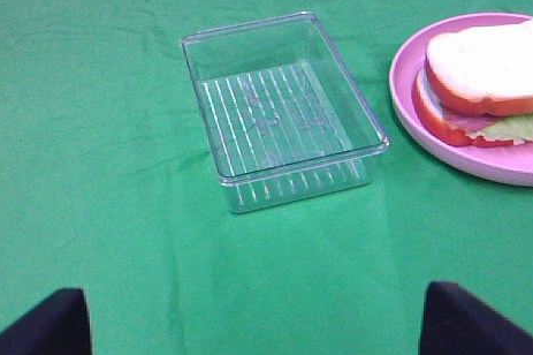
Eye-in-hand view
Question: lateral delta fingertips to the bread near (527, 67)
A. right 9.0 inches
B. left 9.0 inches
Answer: A.

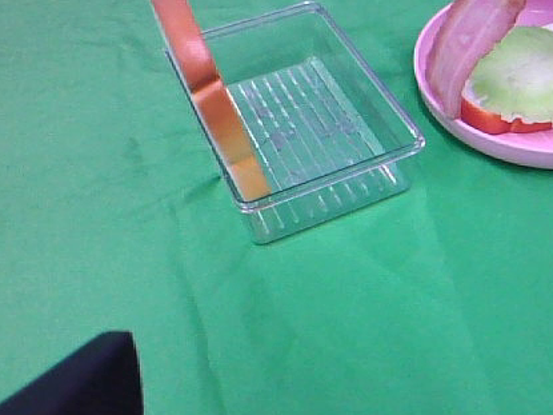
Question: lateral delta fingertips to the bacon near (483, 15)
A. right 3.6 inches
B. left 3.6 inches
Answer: A.

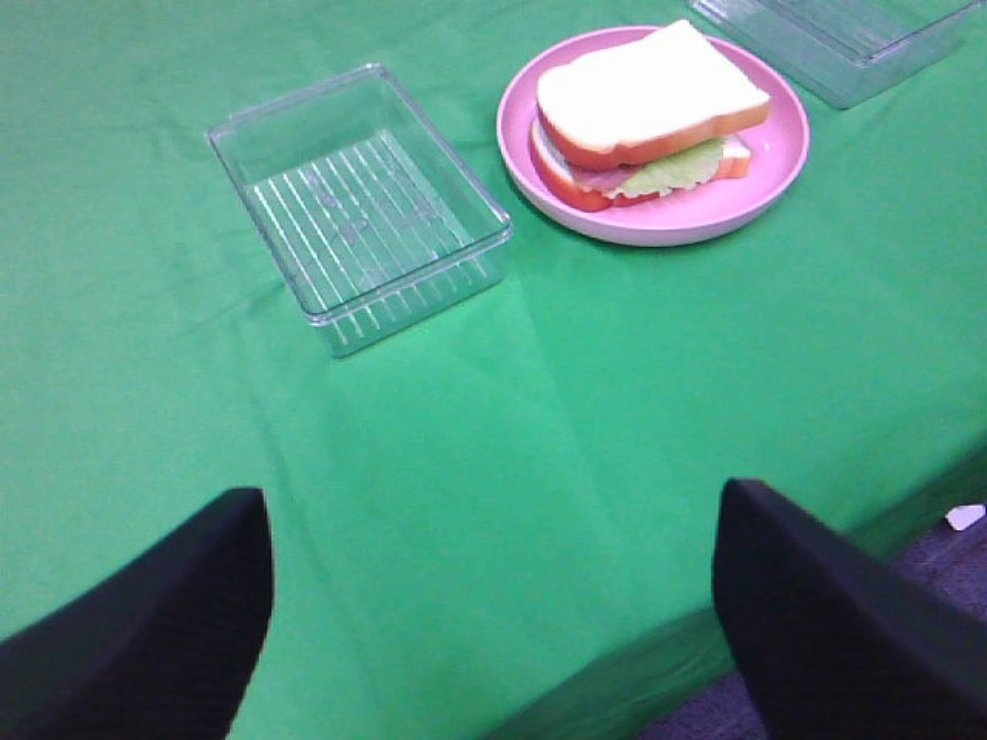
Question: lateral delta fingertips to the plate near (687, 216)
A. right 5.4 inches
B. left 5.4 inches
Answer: A.

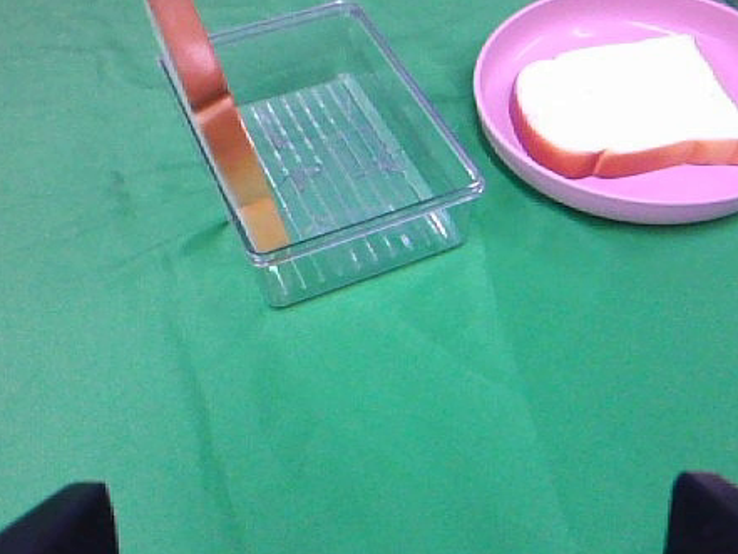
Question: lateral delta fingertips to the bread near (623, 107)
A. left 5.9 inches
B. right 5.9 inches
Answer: B.

